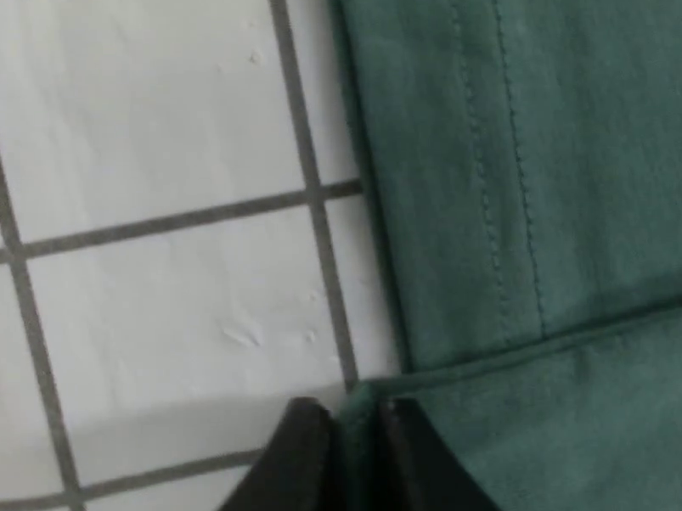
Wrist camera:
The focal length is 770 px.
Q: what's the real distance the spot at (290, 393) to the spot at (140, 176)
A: 4.3 cm
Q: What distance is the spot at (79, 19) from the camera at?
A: 12.1 cm
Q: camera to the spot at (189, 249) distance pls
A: 12.4 cm
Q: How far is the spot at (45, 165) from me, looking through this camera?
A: 12.4 cm
